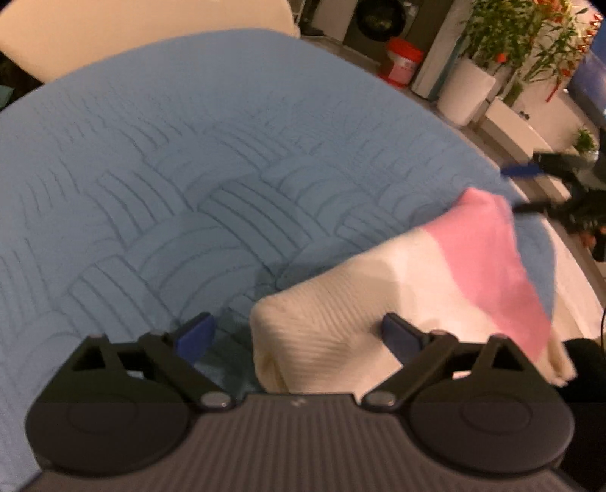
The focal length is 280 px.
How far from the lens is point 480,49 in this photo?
132.0 cm

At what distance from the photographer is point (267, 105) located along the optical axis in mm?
350

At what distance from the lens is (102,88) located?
0.312 meters

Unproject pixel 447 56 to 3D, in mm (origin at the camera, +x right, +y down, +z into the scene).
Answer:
(1149, -1541, 1589)

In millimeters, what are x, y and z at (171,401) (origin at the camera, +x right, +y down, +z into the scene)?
(-31, 36, 56)

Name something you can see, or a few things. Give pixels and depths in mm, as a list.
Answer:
- blue quilted bed (189, 170): 250 mm
- red bucket (403, 63): 1820 mm

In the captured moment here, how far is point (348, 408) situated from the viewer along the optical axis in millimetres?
59

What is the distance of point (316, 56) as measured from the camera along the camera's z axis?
21.21 inches

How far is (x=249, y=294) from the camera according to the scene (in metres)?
0.200

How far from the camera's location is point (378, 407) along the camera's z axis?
5.8cm

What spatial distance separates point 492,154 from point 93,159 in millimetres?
2443

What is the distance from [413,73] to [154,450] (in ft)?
8.542

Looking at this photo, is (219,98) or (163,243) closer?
(163,243)

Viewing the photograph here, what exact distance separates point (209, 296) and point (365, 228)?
0.504 feet

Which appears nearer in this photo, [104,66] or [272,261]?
[272,261]

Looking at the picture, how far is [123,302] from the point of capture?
0.170m

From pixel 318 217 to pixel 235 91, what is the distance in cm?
25.7

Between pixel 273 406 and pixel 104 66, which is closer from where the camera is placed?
pixel 273 406
